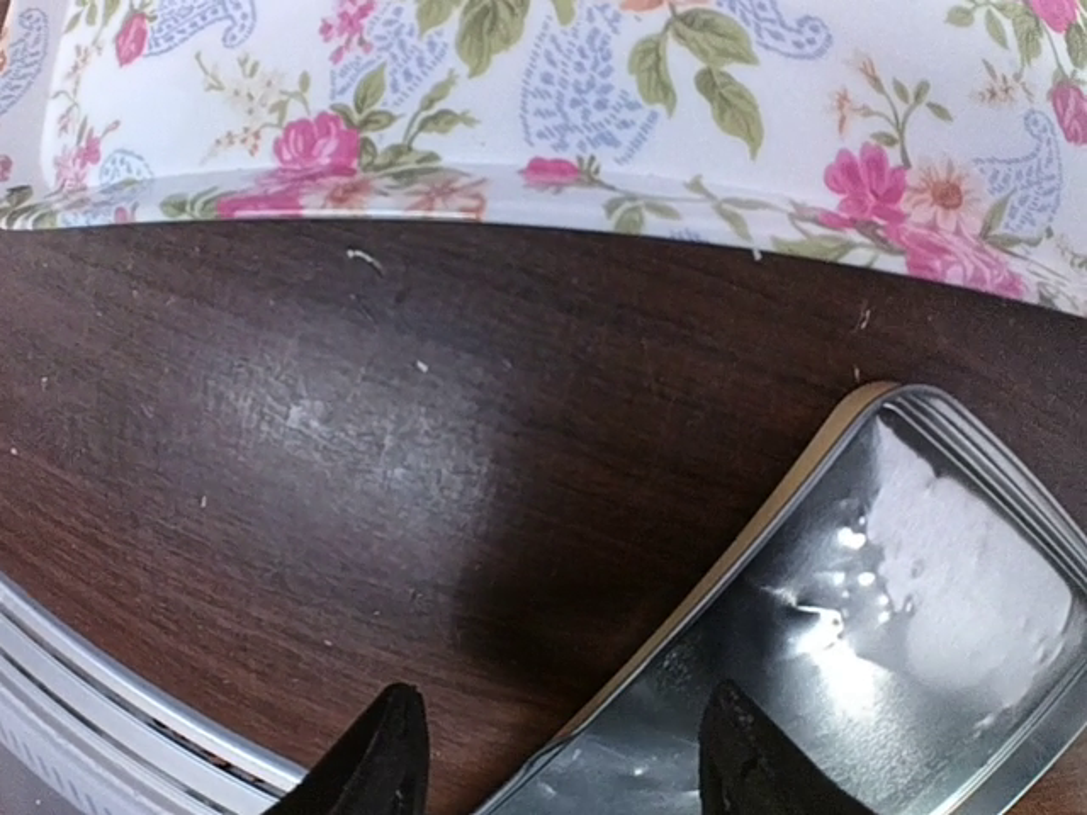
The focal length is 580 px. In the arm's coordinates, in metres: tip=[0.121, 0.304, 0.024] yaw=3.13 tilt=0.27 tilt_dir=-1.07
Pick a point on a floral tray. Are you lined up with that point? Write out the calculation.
Floral tray: pixel (885, 134)
Spot straight below the gripper: (572, 658)
Error right in the image ≈ 0.056 m
Error up in the image ≈ 0.100 m
Image right, in the arm's axes = (cos(yaw), sin(yaw)) = (cos(3.13), sin(3.13)) = (-1.000, 0.012)
Image up, in the arm's axes = (-sin(yaw), cos(yaw)) = (-0.012, -1.000)
Move = error right × image right + error up × image up = 0.056 × (-1.000, 0.012) + 0.100 × (-0.012, -1.000) = (-0.057, -0.099) m
Target = tip + move = (0.121, 0.304) + (-0.057, -0.099) = (0.064, 0.205) m
Distance to move = √((-0.057)² + (-0.099)²) = 0.114 m
Lined up (within 0.02 m)? 0.114 ≥ 0.02, so no
